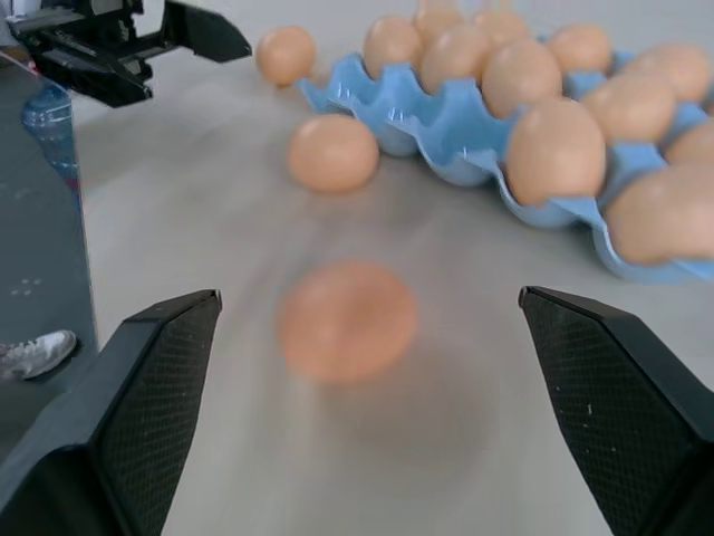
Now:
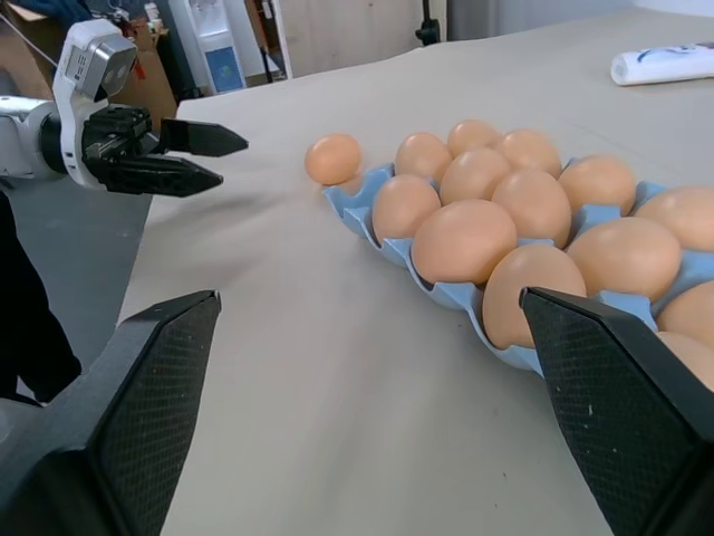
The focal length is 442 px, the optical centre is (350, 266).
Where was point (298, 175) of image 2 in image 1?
[243, 80]
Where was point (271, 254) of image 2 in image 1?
[244, 159]
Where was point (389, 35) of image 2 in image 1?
out of view
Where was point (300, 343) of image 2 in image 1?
[312, 237]
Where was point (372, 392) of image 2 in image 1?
[405, 270]
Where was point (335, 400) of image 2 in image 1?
hidden
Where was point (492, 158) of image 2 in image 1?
[473, 33]
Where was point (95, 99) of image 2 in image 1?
out of view
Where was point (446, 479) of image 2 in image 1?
[505, 329]
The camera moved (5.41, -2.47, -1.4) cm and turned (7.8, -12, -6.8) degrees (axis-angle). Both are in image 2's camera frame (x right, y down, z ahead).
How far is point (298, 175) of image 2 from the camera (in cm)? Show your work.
Same point in image 1: (243, 80)
Lens distortion: small
With the camera's turn undone = (243, 80) rotated by (-7.8, 12, 6.8) degrees = (358, 146)
Shift in x = 358 − 298 = 60 px
Pixels from centre = 358 − 350 = 8 px
Depth = (focal length × move right − pixels from centre × move ahead) ÷ shift = (442 × 5.41 − 8 × (-1.4)) ÷ 60 = (2391.22 − (-11.2)) ÷ 60 = 2402.42 ÷ 60 = 40.0 cm
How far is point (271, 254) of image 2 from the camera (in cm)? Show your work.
Same point in image 1: (244, 159)
Lens distortion: small
With the camera's turn undone = (244, 159) rotated by (-7.8, 12, 6.8) degrees = (349, 217)
Shift in x = 349 − 271 = 78 px
Pixels from centre = 349 − 350 = -1 px
Depth = (focal length × move right − pixels from centre × move ahead) ÷ shift = (442 × 5.41 − (-1) × (-1.4)) ÷ 78 = (2391.22 − 1.4) ÷ 78 = 2389.82 ÷ 78 = 30.6 cm
